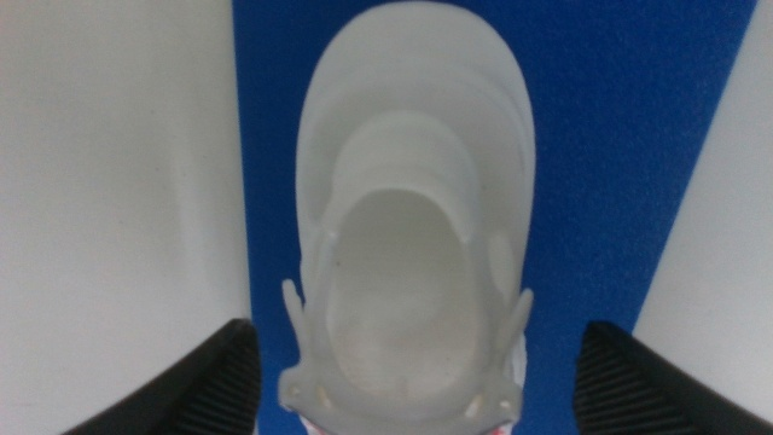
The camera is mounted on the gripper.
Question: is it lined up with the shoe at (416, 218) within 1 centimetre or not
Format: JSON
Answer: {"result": false}

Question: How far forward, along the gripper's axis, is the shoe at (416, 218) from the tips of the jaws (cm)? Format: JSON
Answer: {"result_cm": 2.9}

